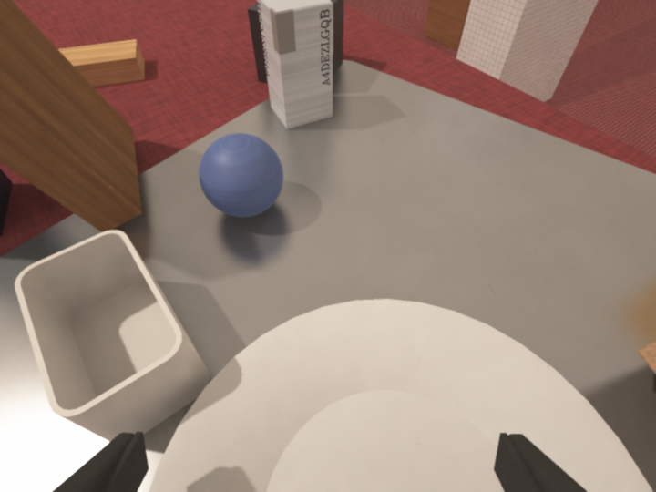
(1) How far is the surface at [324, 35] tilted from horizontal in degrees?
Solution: 90 deg.
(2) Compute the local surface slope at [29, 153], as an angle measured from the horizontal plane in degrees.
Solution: 90 deg.
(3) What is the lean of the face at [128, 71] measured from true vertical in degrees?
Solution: 0 deg.
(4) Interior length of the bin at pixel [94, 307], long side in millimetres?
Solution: 64 mm.
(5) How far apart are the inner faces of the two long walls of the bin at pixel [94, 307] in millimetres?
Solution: 37 mm.
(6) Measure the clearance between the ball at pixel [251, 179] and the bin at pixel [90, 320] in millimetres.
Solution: 43 mm.
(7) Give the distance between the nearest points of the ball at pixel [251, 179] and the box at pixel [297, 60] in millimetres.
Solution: 52 mm.
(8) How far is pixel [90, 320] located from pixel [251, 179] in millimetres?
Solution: 95 mm.
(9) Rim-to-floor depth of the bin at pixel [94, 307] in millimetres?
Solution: 35 mm.
